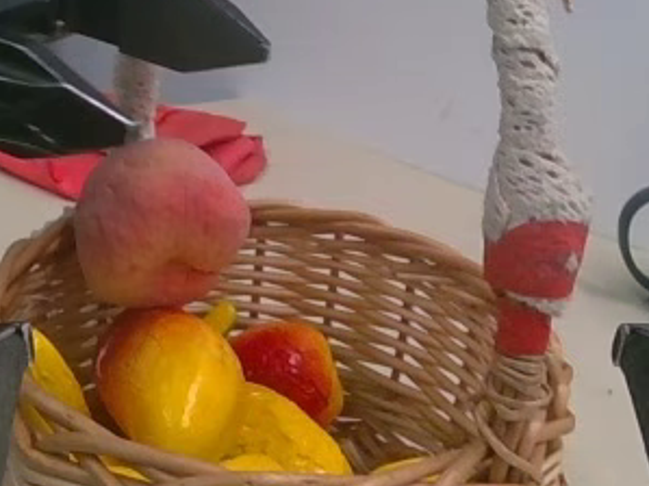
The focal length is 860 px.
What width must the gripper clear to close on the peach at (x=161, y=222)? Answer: 5.8 cm
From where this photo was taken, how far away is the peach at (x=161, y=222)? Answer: 27.3 cm
